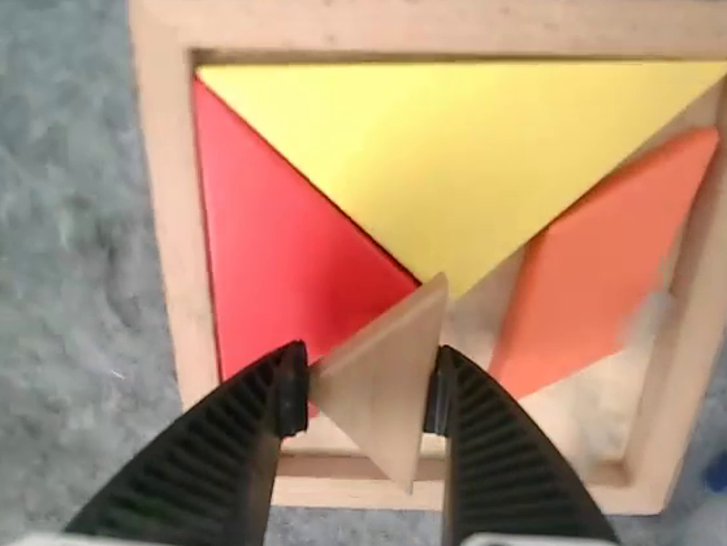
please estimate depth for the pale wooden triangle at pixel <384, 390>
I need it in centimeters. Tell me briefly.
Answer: Roughly 11.2 centimetres.
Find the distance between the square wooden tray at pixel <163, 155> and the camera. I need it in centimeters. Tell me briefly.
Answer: Depth: 11.5 centimetres.
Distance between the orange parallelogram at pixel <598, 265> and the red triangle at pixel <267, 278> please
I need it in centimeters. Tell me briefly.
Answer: roughly 7.1 centimetres
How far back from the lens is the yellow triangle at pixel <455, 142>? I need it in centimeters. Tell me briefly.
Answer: Roughly 11.3 centimetres.
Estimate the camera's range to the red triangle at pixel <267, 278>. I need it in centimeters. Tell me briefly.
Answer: 12.8 centimetres.
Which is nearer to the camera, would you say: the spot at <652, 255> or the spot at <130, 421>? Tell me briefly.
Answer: It's the spot at <652, 255>.
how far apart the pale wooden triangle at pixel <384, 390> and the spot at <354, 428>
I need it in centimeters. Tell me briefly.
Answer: 1.0 centimetres
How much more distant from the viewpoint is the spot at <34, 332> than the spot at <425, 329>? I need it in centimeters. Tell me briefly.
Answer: It's 3.3 centimetres farther away.
